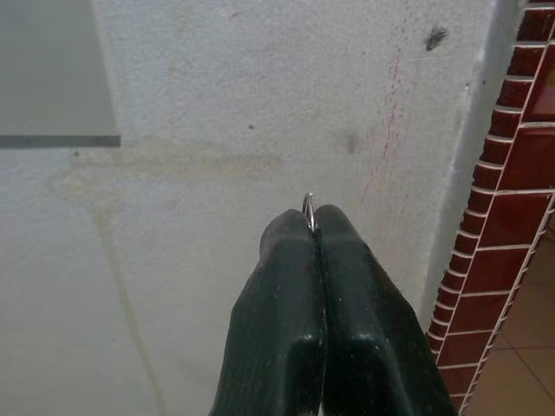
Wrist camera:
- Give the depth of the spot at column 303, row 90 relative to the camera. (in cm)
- 24.2 centimetres or so.
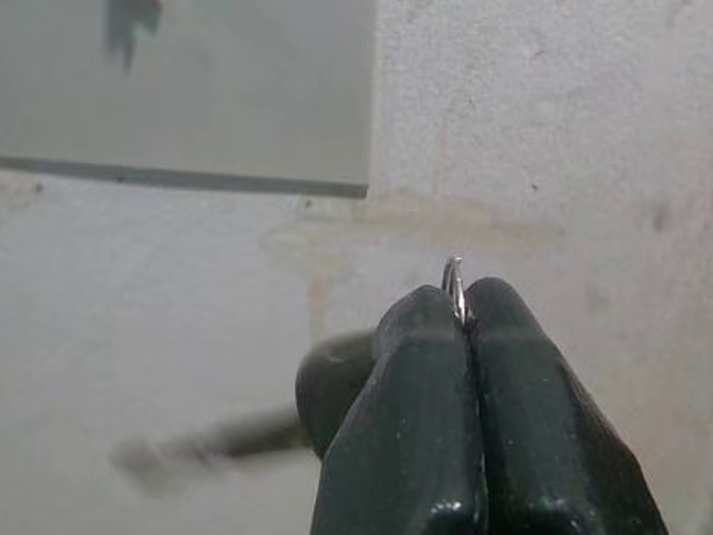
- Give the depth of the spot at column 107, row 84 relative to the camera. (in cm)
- 36.4 centimetres or so.
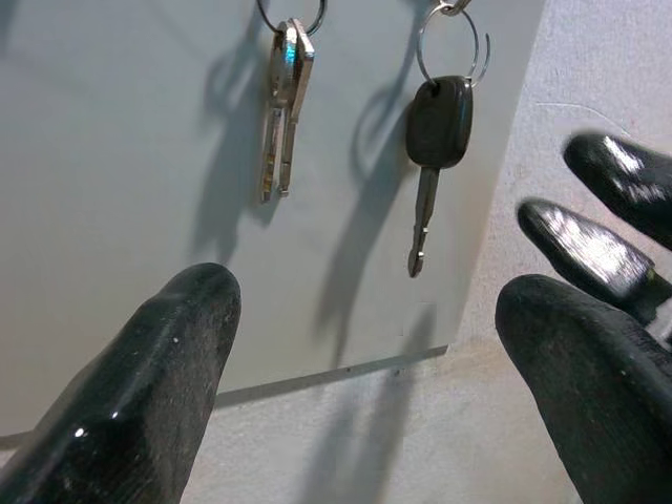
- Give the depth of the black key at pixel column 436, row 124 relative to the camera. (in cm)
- 16.1 centimetres or so.
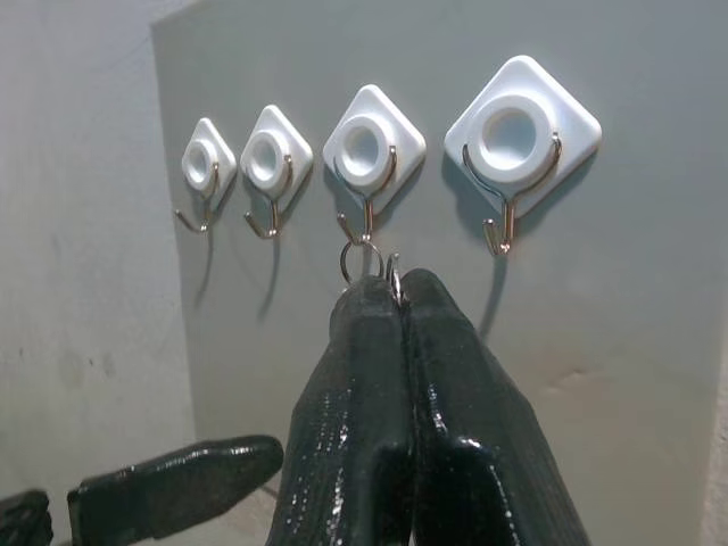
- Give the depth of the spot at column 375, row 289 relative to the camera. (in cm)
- 8.9 centimetres or so.
